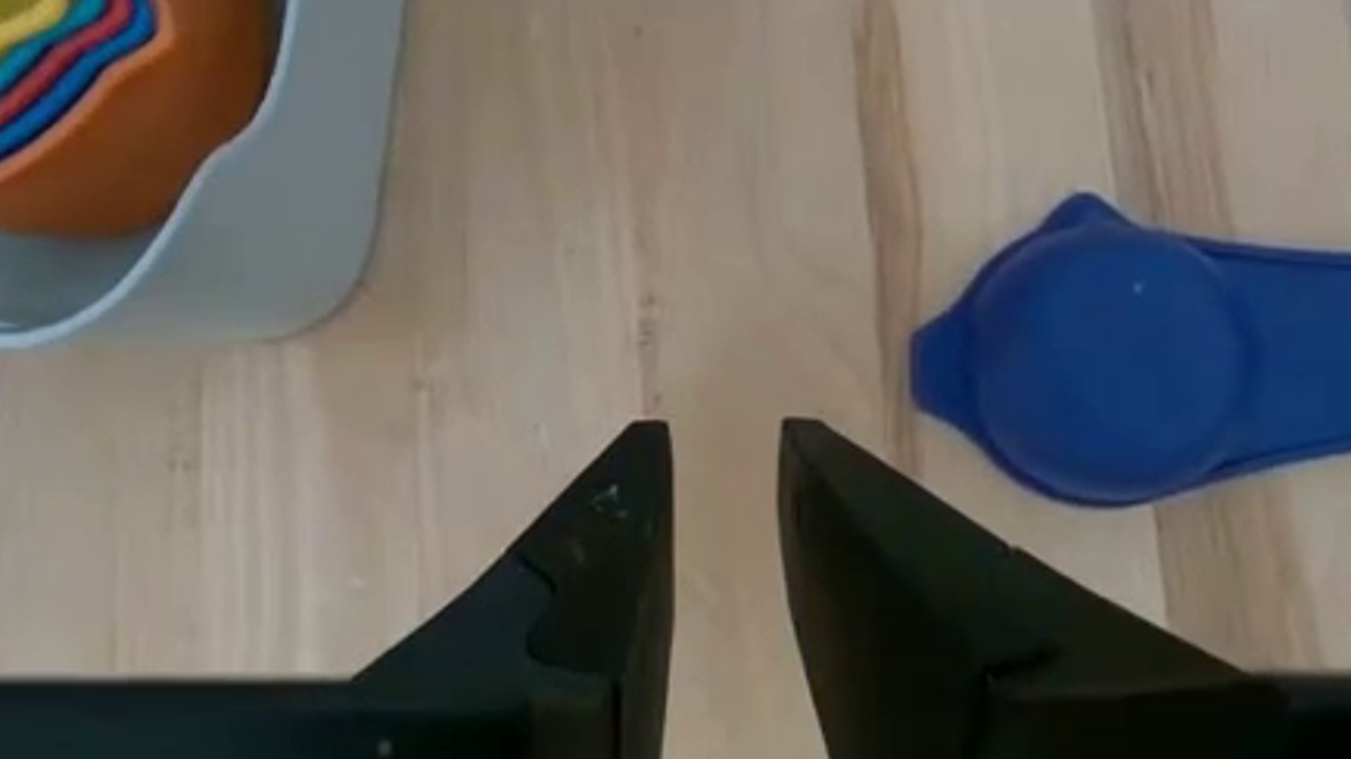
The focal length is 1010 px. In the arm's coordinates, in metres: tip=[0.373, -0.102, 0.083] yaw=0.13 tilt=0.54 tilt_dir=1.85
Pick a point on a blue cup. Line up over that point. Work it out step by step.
Blue cup: at (1125, 349)
Spot straight below the gripper: (729, 477)
Offset right in the image ≈ 0.066 m
Offset up in the image ≈ 0.020 m
Image right, in the arm's axes = (cos(yaw), sin(yaw)) = (cos(0.13), sin(0.13)) = (0.992, 0.130)
Image up, in the arm's axes = (-sin(yaw), cos(yaw)) = (-0.130, 0.992)
Move = offset right × image right + offset up × image up = 0.066 × (0.992, 0.130) + 0.020 × (-0.130, 0.992) = (0.063, 0.028) m
Target = tip + move = (0.373, -0.102) + (0.063, 0.028) = (0.436, -0.074) m
Distance to move = √(0.063² + 0.028²) = 0.069 m
Lined up before moving (within 0.02 m)? 0.069 ≥ 0.02, so no
